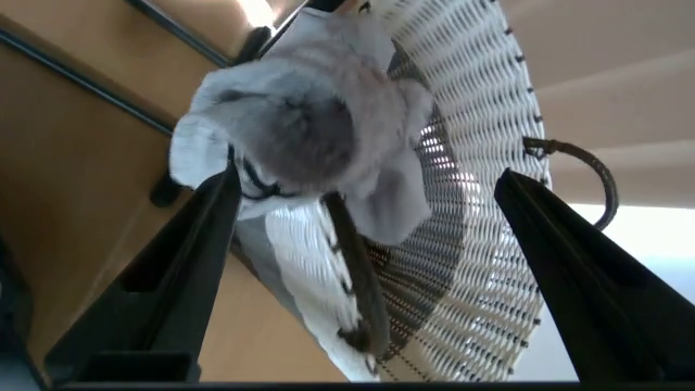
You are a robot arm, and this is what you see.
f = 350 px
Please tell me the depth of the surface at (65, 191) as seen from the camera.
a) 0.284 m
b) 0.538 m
b
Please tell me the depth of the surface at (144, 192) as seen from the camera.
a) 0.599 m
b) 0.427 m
a
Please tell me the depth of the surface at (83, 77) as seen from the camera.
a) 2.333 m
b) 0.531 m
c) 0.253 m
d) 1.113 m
b
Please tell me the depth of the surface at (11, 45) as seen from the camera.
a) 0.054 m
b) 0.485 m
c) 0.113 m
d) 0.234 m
b
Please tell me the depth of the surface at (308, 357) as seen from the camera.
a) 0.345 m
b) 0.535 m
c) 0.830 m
c
